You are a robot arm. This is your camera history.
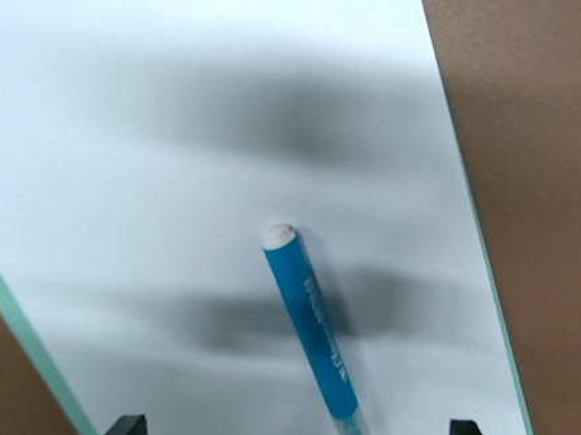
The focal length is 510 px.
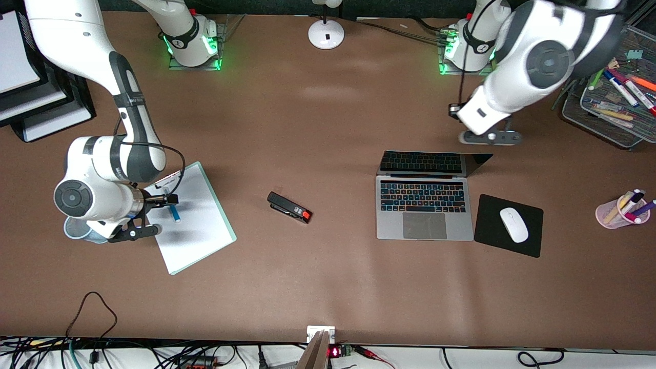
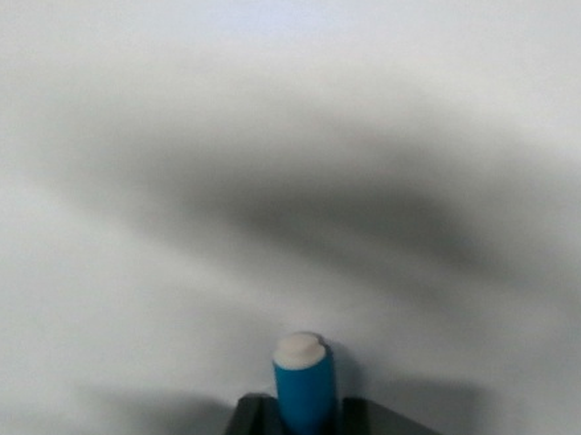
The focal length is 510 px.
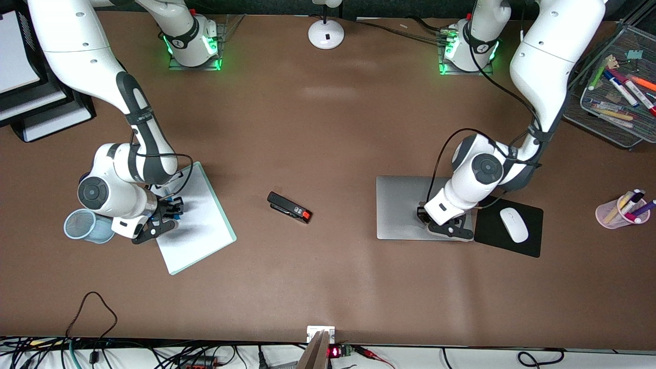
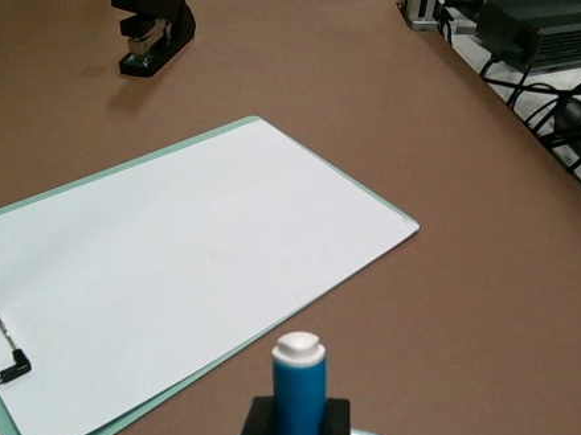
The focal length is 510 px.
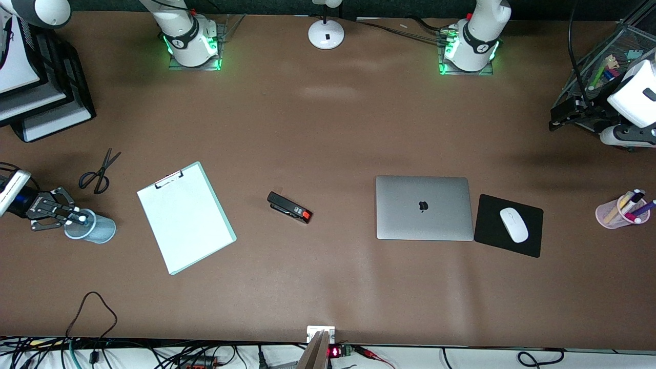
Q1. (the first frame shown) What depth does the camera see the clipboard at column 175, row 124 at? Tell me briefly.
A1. Somewhere near 0.217 m.

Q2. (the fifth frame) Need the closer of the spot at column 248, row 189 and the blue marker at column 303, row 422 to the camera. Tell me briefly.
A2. The blue marker at column 303, row 422, it seems.

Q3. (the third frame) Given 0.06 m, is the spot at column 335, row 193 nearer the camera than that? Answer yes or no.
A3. no

